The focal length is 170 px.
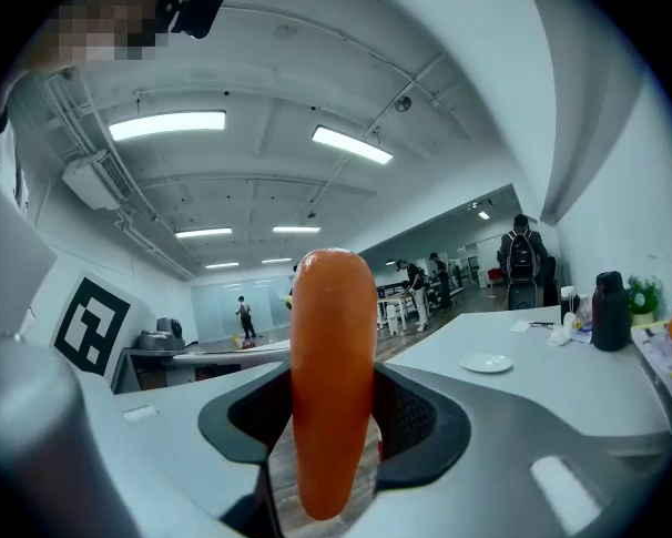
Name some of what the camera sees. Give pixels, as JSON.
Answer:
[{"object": "white plate", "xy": [489, 363]}, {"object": "food", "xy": [331, 389]}]

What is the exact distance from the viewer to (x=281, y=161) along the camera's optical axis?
2.433 metres

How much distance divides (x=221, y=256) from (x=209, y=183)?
3256mm

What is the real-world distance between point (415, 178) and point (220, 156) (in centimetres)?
343.1

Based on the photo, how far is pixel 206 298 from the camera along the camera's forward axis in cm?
467.8

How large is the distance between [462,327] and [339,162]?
3.035m

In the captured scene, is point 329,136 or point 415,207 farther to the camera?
point 415,207

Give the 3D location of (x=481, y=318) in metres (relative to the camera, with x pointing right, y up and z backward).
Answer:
(0.901, -0.299, -0.824)

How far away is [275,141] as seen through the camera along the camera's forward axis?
2034 mm

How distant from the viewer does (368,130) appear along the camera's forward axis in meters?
1.776

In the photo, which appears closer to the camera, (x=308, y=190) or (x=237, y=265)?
(x=308, y=190)

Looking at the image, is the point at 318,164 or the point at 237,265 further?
the point at 237,265

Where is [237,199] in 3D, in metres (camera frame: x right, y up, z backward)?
(-2.115, 1.531, -3.199)

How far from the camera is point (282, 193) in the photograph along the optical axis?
3.467 meters

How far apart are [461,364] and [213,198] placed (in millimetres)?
4237

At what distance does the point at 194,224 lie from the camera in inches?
135.89

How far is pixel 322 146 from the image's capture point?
92.21 inches

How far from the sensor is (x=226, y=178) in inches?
89.93
